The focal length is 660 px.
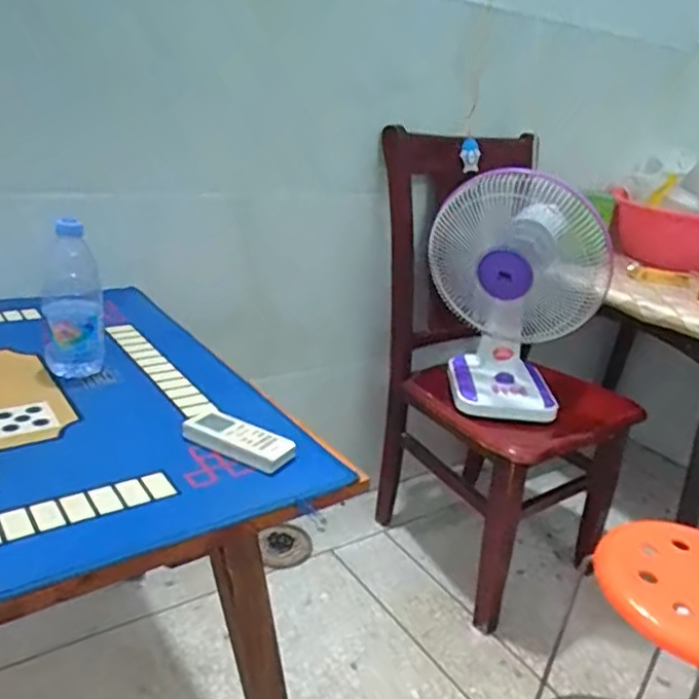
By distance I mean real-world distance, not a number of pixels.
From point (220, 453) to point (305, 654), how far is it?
700 millimetres

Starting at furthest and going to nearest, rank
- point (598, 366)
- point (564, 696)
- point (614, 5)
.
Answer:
point (598, 366)
point (614, 5)
point (564, 696)

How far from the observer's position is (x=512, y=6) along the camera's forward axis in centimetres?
133.1

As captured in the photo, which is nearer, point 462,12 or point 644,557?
point 644,557

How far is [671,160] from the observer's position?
176.7 cm

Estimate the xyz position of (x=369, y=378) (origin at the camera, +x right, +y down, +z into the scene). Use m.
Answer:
(0.057, 0.083, 1.848)

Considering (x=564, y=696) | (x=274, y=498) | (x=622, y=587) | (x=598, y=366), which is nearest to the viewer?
(x=274, y=498)

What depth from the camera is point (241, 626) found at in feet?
2.406

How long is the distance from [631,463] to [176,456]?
5.317 feet

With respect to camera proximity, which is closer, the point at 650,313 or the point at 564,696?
the point at 564,696

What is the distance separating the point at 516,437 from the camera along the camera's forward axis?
1.281 metres

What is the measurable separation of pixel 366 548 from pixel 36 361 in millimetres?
960

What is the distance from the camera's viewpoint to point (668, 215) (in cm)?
165.5

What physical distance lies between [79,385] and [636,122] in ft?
4.979

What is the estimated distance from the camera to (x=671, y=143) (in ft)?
5.707

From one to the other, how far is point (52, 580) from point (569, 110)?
1.515 meters

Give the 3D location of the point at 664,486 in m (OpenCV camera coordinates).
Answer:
(0.886, 0.386, 1.844)

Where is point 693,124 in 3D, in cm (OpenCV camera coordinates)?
(89.7, -58.6, 171.0)

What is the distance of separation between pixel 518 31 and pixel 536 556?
3.905 ft

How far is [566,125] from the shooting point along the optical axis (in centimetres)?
161.5

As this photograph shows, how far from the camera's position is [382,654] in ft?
4.180

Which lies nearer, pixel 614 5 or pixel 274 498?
pixel 274 498

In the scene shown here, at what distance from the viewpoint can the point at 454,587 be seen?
1485 mm
